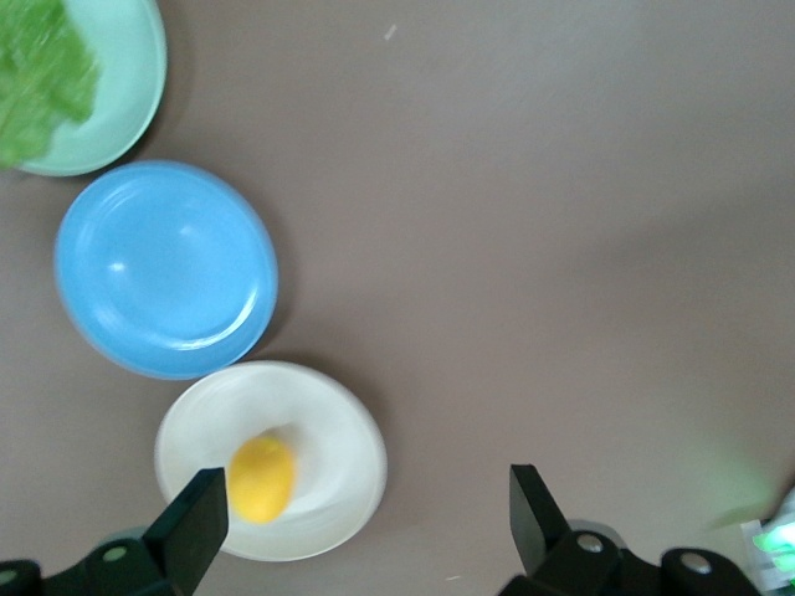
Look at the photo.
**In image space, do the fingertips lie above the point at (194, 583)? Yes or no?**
Yes

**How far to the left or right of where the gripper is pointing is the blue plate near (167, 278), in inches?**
8.1 inches to the left

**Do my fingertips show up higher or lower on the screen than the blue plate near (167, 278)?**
Lower

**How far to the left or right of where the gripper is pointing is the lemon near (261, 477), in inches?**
4.5 inches to the left

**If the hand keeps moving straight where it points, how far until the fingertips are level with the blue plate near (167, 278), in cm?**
Around 29.3 centimeters

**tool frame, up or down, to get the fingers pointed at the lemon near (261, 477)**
Down

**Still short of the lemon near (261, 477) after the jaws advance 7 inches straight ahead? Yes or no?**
Yes

